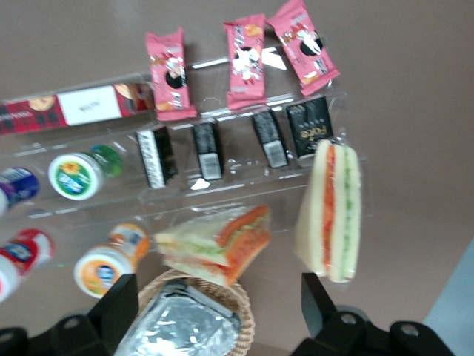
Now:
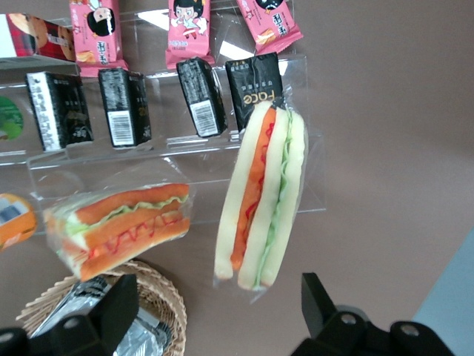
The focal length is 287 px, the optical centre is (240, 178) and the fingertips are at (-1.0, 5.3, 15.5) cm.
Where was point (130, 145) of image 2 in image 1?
[218, 179]
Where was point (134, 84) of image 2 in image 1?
[217, 131]
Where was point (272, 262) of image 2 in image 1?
[351, 263]
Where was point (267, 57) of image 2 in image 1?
[319, 101]
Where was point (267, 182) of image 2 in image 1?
[337, 204]
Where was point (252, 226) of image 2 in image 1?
[332, 238]
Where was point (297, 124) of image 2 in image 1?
[352, 156]
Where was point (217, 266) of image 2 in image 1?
[315, 268]
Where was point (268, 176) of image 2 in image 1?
[337, 200]
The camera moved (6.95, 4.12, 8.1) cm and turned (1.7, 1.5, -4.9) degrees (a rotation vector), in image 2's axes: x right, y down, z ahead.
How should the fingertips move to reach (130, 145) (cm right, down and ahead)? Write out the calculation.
Match in image 1: (218, 179)
Lens distortion: small
Without the rotation = (218, 179) rotated by (-1.7, -1.5, 4.9) degrees = (210, 185)
Shift in x = 210 − 130 = 80 px
Pixels from centre = 210 − 240 = -30 px
Depth = (focal length × move right − pixels from centre × move ahead) / shift = (287 × 6.95 − (-30) × 8.1) / 80 = (1994.65 − (-243)) / 80 = 2237.65 / 80 = 28.0 cm
Right of the camera = (x − centre x) × depth / focal length = (130 − 240) × 28.0 / 287 = -10.7 cm
Down from the camera = (y − centre y) × depth / focal length = (145 − 178) × 28.0 / 287 = -3.2 cm
Offset = (right, down, depth) − fingertips = (-10.7, -3.2, 28.0) − (-1.0, 5.3, 15.5) = (-9.7, -8.5, 12.5) cm
Between the fingers? no
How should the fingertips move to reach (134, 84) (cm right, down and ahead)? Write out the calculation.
Match in image 1: (217, 131)
Lens distortion: small
Without the rotation = (217, 131) rotated by (-1.7, -1.5, 4.9) degrees = (213, 137)
Shift in x = 213 − 134 = 79 px
Pixels from centre = 213 − 240 = -27 px
Depth = (focal length × move right − pixels from centre × move ahead) / shift = (287 × 6.95 − (-27) × 8.1) / 79 = (1994.65 − (-218.7)) / 79 = 2213.35 / 79 = 28.0 cm
Right of the camera = (x − centre x) × depth / focal length = (134 − 240) × 28.0 / 287 = -10.3 cm
Down from the camera = (y − centre y) × depth / focal length = (84 − 178) × 28.0 / 287 = -9.2 cm
Offset = (right, down, depth) − fingertips = (-10.3, -9.2, 28.0) − (-1.0, 5.3, 15.5) = (-9.3, -14.5, 12.5) cm
Between the fingers? no
